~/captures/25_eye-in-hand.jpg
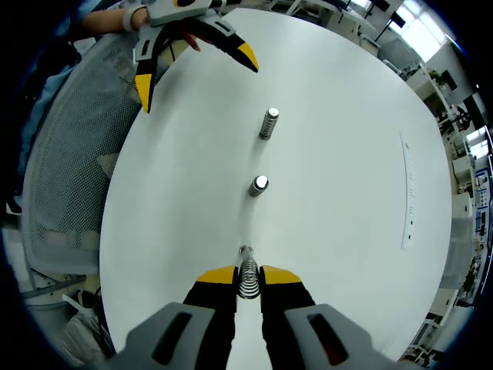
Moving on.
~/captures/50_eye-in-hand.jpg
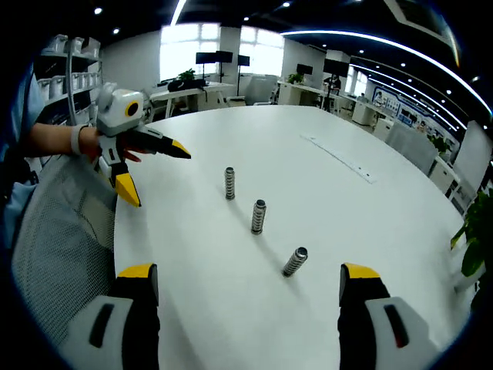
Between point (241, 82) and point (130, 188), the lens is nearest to point (130, 188).
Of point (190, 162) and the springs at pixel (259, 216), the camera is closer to the springs at pixel (259, 216).
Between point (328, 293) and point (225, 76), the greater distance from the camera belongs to point (225, 76).
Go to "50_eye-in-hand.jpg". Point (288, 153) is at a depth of 17 inches.
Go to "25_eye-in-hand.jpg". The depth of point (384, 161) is 10 inches.
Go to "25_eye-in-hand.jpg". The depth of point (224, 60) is 10 inches.
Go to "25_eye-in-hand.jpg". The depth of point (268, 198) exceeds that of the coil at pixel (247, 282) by 5 inches.
